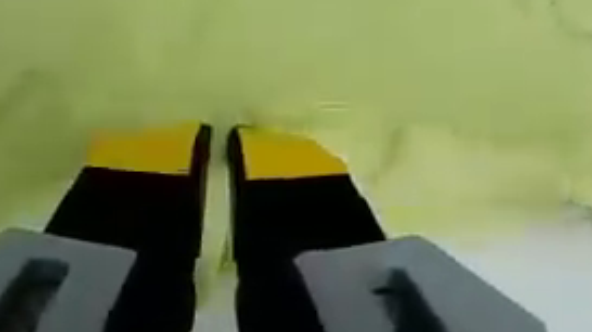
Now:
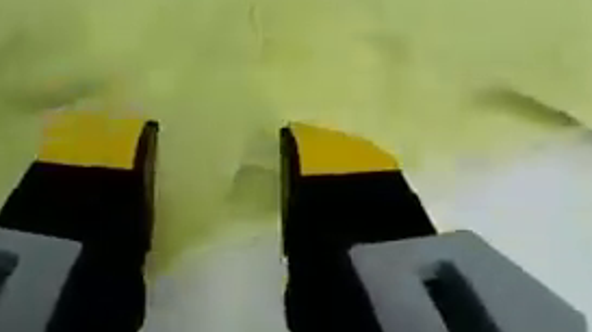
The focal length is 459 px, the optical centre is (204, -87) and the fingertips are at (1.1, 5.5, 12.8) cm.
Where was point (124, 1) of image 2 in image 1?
[134, 51]
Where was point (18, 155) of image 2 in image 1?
[39, 186]
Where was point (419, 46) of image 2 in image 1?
[415, 110]
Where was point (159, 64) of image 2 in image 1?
[164, 114]
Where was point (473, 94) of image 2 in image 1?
[469, 167]
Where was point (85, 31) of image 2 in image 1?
[99, 73]
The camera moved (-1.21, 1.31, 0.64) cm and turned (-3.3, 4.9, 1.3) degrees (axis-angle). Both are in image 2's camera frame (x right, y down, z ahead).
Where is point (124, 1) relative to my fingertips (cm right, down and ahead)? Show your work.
In image 1: (134, 51)
Lens distortion: too large to triangulate
Estimated depth ≈ 18.1 cm
Right of the camera = (x - centre x) × depth / focal length = (124 - 204) × 18.1 / 459 = -3.2 cm
Down from the camera = (y - centre y) × depth / focal length = (1 - (-87)) × 18.1 / 459 = 3.5 cm
From the fingertips = (right, down, depth) - fingertips = (-3.2, 3.5, 18.1) - (1.1, 5.5, 12.8) = (-4.3, -2.0, 5.3) cm
Between the fingers? no
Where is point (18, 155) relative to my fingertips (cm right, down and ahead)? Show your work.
In image 1: (39, 186)
Lens distortion: too large to triangulate
Estimated depth ≈ 14.0 cm
Right of the camera ≈ -6.7 cm
Down from the camera ≈ 8.7 cm
From the fingertips = (right, down, depth) - fingertips = (-6.7, 8.7, 14.0) - (1.1, 5.5, 12.8) = (-7.8, 3.2, 1.2) cm
Between the fingers? no
